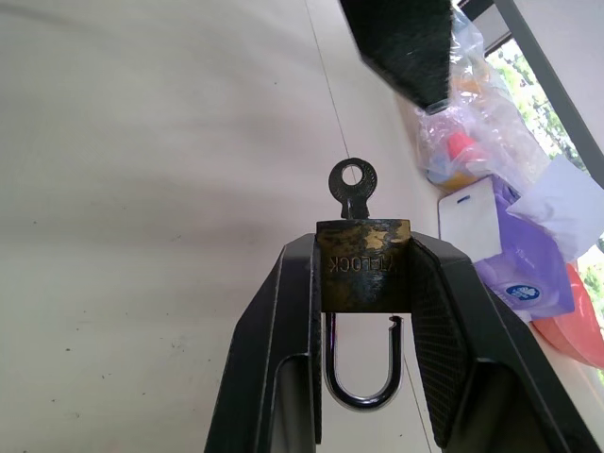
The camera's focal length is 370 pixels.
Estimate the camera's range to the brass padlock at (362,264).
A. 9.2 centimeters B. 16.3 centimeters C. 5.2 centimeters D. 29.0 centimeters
A. 9.2 centimeters
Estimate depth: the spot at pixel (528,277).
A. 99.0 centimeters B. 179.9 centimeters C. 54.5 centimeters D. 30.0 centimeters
D. 30.0 centimeters
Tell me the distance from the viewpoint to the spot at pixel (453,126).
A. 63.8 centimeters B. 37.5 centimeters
B. 37.5 centimeters
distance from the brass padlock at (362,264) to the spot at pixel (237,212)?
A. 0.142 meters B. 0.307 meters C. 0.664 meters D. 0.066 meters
A. 0.142 meters
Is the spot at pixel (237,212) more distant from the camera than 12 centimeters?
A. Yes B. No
A. Yes
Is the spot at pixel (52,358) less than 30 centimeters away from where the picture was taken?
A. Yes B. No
A. Yes
